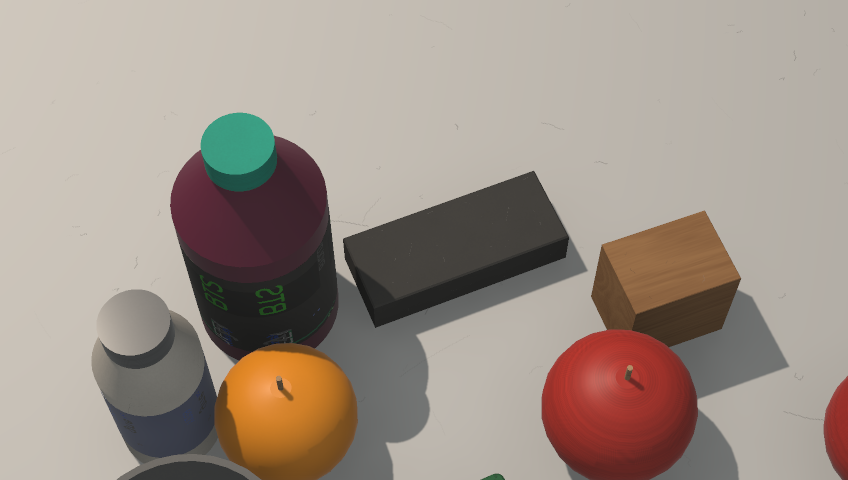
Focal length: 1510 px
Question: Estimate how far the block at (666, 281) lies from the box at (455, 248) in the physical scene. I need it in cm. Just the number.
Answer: 10.5

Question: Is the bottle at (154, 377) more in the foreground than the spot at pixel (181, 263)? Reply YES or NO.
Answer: YES

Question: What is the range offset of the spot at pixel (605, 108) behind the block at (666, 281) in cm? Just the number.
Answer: 11.0

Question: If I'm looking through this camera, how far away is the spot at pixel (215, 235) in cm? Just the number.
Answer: 62.9

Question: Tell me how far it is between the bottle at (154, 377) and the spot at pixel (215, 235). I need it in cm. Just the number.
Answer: 6.4

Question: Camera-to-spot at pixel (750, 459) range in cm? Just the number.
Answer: 69.6

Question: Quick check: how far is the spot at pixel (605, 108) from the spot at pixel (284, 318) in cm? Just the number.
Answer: 22.0

